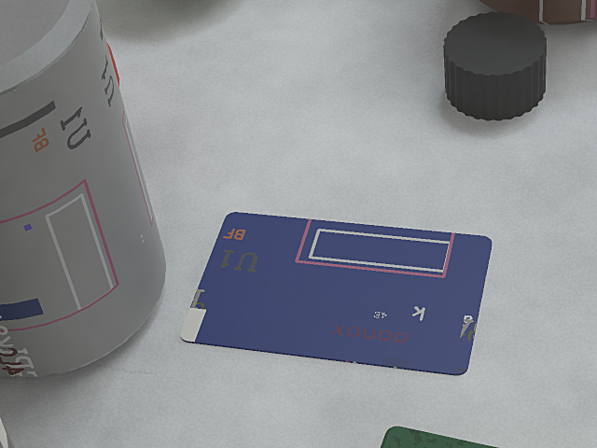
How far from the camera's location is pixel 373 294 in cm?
39.4

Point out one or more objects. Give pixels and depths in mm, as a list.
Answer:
- card [341,292]: 396 mm

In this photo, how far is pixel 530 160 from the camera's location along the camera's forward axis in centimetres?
42.7

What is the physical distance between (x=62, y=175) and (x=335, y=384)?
9.8 cm

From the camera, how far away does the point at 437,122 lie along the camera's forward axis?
1.460ft

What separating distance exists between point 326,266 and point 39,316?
91mm

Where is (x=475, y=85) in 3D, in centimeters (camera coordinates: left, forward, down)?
(-5.8, 43.4, -4.6)

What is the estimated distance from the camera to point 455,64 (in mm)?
434

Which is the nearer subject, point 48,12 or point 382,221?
point 48,12

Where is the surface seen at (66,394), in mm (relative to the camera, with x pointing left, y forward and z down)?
(67, 382, 49)

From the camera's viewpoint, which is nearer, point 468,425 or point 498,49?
point 468,425

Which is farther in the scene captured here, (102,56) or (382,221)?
(382,221)

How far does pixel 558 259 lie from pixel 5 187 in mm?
167

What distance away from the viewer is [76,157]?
0.338 meters

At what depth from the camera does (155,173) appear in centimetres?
44.4

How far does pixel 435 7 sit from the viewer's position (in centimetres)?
49.0

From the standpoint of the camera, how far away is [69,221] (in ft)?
1.140
